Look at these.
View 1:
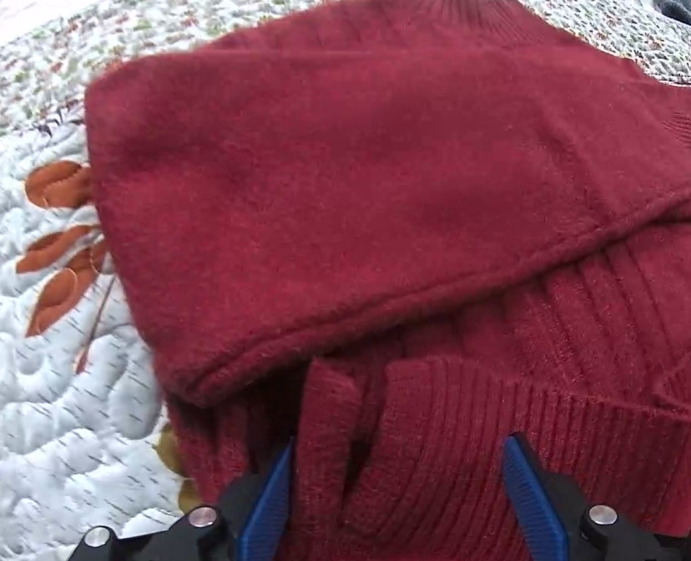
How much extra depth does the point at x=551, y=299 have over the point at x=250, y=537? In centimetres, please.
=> 8 centimetres
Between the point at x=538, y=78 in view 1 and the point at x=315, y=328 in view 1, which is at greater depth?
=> the point at x=538, y=78 in view 1
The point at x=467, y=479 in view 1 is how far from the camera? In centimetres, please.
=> 11 centimetres
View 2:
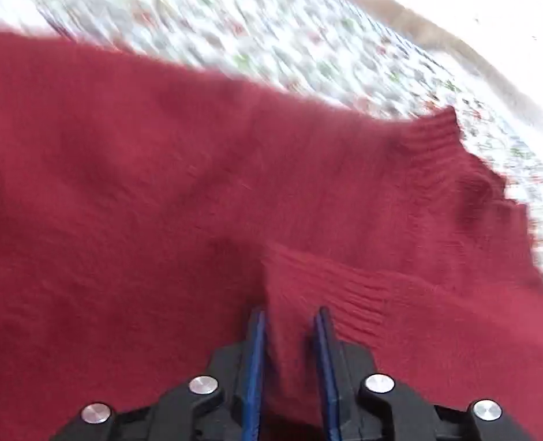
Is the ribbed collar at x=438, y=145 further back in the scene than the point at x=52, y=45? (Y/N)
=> Y
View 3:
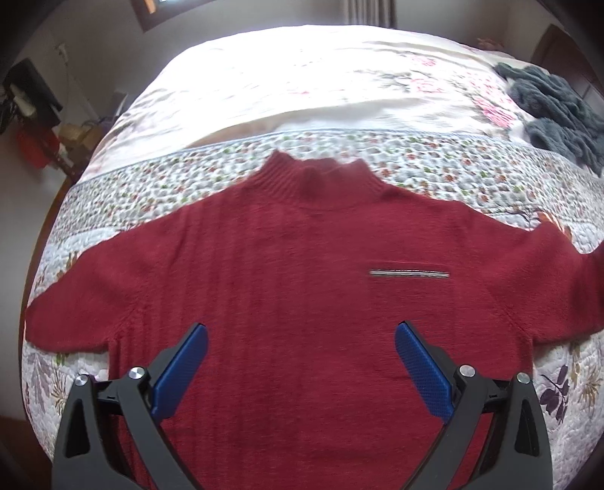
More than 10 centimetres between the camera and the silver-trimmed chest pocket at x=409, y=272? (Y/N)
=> Y
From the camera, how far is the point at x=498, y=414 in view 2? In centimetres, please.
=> 6 centimetres
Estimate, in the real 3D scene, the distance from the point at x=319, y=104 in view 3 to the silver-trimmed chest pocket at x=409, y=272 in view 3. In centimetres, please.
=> 33 centimetres
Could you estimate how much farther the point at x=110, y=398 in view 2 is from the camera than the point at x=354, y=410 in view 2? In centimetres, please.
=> 5 centimetres
